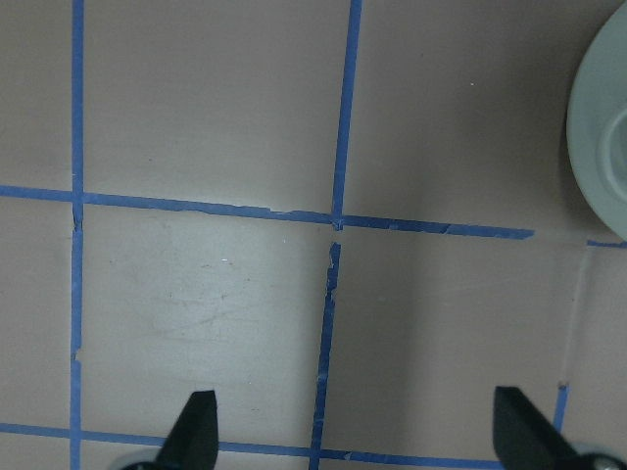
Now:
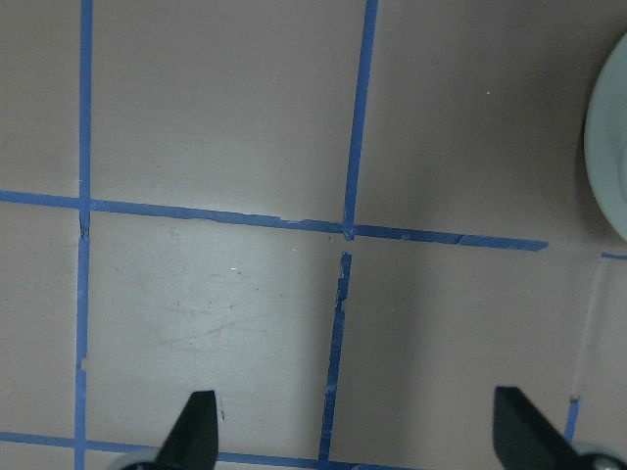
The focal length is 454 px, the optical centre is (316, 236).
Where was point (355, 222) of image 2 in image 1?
[343, 213]
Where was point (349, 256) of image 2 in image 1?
[338, 246]
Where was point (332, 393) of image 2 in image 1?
[323, 381]
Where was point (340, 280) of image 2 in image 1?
[329, 270]
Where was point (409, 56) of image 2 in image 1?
[395, 48]
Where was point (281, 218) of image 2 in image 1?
[271, 210]
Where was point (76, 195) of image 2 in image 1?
[69, 188]
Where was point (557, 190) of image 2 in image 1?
[542, 179]
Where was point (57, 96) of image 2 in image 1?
[50, 91]
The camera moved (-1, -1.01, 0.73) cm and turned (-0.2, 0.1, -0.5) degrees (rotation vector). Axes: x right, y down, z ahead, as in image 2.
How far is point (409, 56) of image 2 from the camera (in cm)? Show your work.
Match in image 1: (395, 48)
Lens distortion: small
Without the rotation = (395, 48) rotated by (0.2, -0.1, 0.5) degrees = (396, 47)
Disparity in x = 396 - 409 = -13 px
Pixels from centre = 396 - 316 = 80 px
Depth = (focal length * move right - pixels from centre * move ahead) / disparity = (454 * (-1) - 80 * 0.73) / (-13) = (-454 - 58.4) / (-13) = -512.4 / (-13) = 39.4 cm
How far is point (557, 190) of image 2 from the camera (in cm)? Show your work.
Match in image 1: (542, 179)
Lens distortion: small
Without the rotation = (542, 179) rotated by (0.2, -0.1, 0.5) degrees = (542, 179)
Disparity in x = 542 - 557 = -15 px
Pixels from centre = 542 - 316 = 226 px
Depth = (focal length * move right - pixels from centre * move ahead) / disparity = (454 * (-1) - 226 * 0.73) / (-15) = (-454 - 164.98) / (-15) = -618.98 / (-15) = 41.3 cm
